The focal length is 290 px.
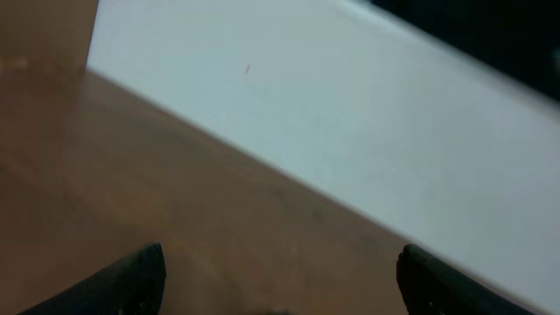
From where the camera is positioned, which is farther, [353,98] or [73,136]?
[353,98]

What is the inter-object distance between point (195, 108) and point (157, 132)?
4.79 inches

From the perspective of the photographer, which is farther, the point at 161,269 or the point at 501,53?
the point at 501,53

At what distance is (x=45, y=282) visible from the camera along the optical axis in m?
0.237

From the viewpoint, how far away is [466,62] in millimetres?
510

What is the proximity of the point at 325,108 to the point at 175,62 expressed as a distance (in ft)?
1.083

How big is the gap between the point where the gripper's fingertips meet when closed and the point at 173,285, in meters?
0.241

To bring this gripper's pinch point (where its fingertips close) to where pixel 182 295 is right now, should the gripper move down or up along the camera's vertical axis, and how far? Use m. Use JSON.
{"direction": "down", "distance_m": 0.103}

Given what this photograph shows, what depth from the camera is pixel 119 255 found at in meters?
0.289

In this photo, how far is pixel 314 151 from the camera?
611mm

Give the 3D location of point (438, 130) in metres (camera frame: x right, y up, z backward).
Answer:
(0.307, 0.054, -0.553)

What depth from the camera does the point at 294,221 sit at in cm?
48.7

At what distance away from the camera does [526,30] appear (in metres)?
0.493

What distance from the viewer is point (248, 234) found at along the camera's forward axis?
0.408 meters

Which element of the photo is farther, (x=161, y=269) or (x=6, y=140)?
(x=6, y=140)

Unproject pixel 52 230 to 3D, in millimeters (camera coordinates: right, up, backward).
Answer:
(-227, -71, -278)

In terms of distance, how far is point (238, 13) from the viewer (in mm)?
548

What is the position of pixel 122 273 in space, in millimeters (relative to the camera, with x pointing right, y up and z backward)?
(-40, -29, -71)

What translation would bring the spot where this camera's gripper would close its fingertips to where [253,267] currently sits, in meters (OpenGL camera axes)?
(-0.035, -0.104, -0.263)

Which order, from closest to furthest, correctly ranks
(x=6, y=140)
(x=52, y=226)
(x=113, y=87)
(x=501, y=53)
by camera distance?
1. (x=52, y=226)
2. (x=6, y=140)
3. (x=501, y=53)
4. (x=113, y=87)

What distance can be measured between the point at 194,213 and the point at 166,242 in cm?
6.8

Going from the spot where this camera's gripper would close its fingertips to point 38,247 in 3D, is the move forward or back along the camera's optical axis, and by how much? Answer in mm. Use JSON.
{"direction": "forward", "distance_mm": 164}

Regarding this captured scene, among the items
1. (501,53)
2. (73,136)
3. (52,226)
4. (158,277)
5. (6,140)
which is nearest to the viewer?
(158,277)

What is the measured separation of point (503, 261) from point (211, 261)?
2.127 feet

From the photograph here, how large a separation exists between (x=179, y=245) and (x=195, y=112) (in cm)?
36.6

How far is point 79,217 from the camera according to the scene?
0.999 feet

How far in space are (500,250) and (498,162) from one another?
0.209 metres
